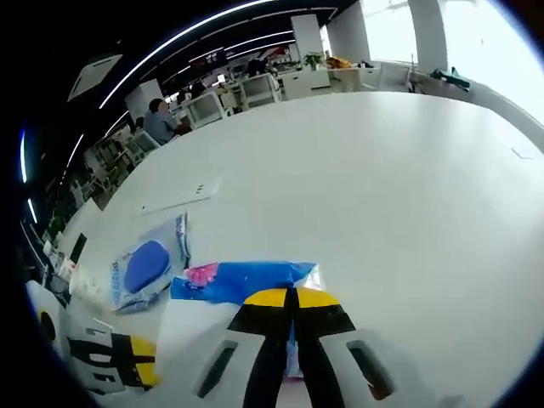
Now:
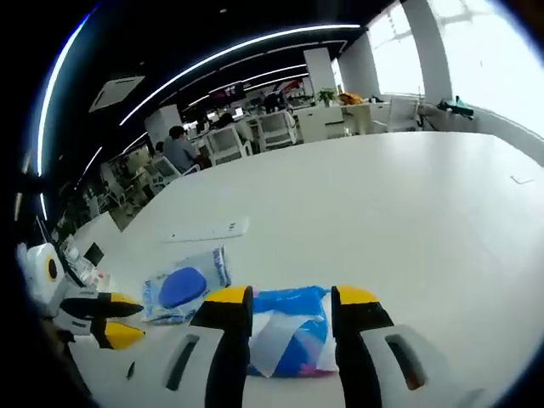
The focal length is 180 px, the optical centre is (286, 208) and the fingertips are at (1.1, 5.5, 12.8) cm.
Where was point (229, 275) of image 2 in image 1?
[188, 246]
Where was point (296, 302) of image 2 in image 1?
[263, 280]
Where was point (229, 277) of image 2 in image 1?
[188, 248]
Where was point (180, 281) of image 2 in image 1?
[144, 259]
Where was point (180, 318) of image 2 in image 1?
[144, 303]
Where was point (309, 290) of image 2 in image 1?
[279, 267]
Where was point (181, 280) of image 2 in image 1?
[144, 257]
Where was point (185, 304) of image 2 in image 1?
[148, 286]
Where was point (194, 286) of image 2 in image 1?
[156, 263]
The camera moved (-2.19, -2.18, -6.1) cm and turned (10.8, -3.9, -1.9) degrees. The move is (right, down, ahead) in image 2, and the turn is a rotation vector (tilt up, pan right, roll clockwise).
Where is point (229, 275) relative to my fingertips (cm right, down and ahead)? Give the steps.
Same point in image 1: (188, 246)
Lens distortion: too large to triangulate
Depth by eye ~ 26.4 cm
Right of the camera ~ -9.1 cm
Down from the camera ~ 10.8 cm
From the fingertips = (right, down, depth) - fingertips = (-9.1, 10.8, 26.4) - (1.1, 5.5, 12.8) = (-10.2, 5.3, 13.6) cm
Is that point where the fingertips would close? no
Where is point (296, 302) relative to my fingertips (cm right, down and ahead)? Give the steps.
Same point in image 1: (263, 280)
Lens distortion: too large to triangulate
Depth by eye ~ 15.9 cm
Right of the camera ~ 1.0 cm
Down from the camera ~ 9.2 cm
From the fingertips = (right, down, depth) - fingertips = (1.0, 9.2, 15.9) - (1.1, 5.5, 12.8) = (-0.1, 3.7, 3.1) cm
Is that point where the fingertips would close? no
